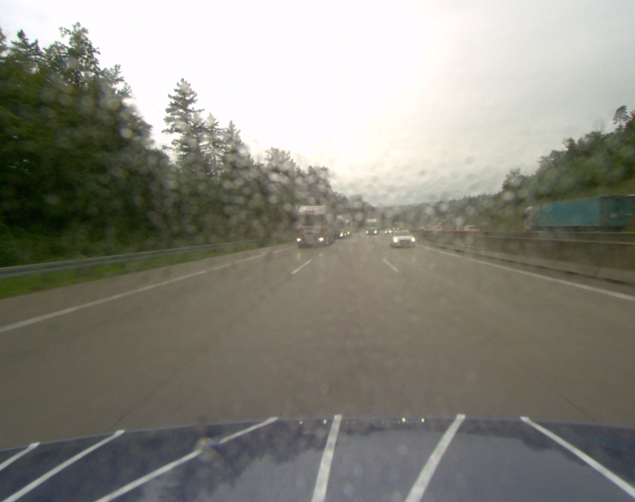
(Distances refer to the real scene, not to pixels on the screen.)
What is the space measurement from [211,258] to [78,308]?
563 inches

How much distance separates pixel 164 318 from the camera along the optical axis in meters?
7.49

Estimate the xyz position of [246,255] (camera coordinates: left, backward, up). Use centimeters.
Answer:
(482, -2532, -26)

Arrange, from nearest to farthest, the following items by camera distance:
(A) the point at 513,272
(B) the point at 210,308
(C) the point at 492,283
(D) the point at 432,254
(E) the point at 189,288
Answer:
(B) the point at 210,308 → (C) the point at 492,283 → (E) the point at 189,288 → (A) the point at 513,272 → (D) the point at 432,254

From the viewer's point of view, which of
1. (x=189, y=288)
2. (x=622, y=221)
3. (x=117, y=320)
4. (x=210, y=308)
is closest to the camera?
(x=117, y=320)

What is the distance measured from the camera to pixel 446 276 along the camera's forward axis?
12.1 m

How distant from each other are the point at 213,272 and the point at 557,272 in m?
12.7

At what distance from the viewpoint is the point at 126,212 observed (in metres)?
25.5

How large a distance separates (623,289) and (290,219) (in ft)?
215

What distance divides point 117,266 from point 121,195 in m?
6.12

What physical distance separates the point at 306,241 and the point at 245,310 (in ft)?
81.0

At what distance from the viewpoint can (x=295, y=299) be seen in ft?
29.6

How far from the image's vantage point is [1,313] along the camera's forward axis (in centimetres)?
868

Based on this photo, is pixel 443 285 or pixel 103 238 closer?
pixel 443 285

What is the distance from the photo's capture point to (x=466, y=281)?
10.8 m

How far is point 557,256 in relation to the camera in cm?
1160

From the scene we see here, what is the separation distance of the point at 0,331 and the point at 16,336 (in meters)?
0.76

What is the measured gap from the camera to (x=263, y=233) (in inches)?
2056

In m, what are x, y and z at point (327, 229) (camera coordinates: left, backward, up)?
(-1.03, -34.88, 2.07)

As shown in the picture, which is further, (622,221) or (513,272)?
(622,221)

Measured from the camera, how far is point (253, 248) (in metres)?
33.1

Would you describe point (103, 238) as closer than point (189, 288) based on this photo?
No

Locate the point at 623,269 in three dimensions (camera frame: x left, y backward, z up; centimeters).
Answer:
(-768, -870, -46)
